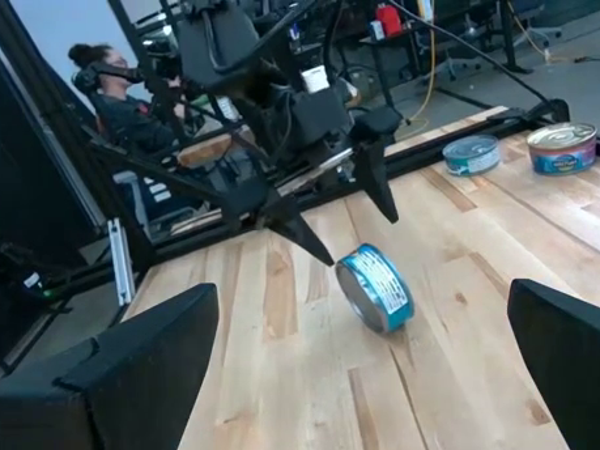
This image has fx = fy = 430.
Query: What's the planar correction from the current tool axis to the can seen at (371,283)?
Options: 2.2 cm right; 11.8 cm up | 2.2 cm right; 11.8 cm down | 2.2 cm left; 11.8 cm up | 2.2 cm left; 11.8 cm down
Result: 2.2 cm right; 11.8 cm down
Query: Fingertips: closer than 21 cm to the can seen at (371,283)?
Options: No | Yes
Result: No
